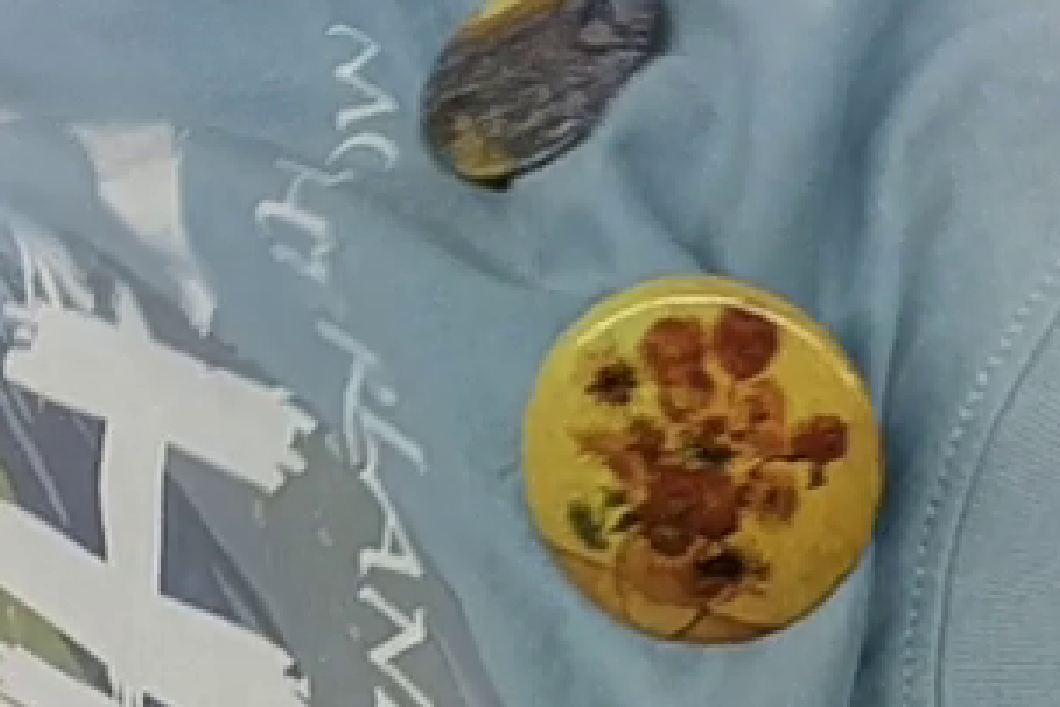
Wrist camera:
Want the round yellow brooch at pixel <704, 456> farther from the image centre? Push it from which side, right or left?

Left.

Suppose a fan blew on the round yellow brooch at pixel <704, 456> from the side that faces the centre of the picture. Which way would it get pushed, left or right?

Right.

